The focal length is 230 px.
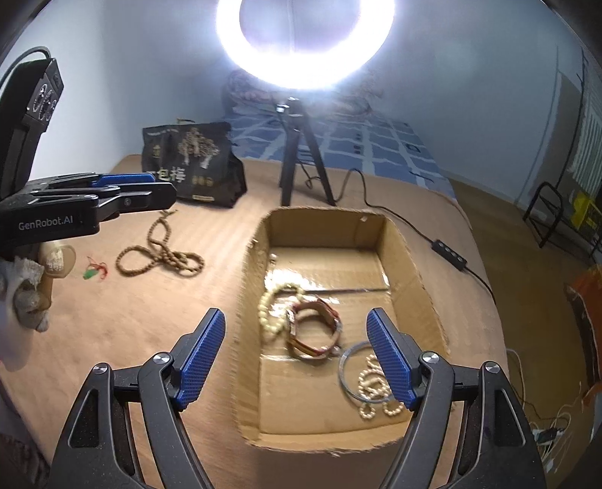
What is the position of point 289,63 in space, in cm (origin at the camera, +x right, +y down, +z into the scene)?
(-1.5, -25.1, 25.1)

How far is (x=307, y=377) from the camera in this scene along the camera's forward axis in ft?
0.64

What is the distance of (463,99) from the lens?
40.14 inches

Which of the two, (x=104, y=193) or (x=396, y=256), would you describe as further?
(x=396, y=256)

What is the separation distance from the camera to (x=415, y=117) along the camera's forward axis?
1232 mm

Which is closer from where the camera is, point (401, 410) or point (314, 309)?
point (401, 410)

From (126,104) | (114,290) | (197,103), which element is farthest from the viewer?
(197,103)

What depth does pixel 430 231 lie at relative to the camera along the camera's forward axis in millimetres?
386

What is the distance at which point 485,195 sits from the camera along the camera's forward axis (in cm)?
133.0

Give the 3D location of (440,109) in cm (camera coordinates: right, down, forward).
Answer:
(91.4, -88.5, 113.7)

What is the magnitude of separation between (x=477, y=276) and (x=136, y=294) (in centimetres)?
51.2

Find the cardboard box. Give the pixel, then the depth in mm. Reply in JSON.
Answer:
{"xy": [410, 270], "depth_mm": 238}

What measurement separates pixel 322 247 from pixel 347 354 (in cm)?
15.7

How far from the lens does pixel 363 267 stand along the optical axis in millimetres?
300

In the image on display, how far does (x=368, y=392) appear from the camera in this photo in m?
0.18

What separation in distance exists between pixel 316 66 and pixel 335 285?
0.29 metres

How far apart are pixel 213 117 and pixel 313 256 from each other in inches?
40.92

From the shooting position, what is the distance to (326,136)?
0.78m
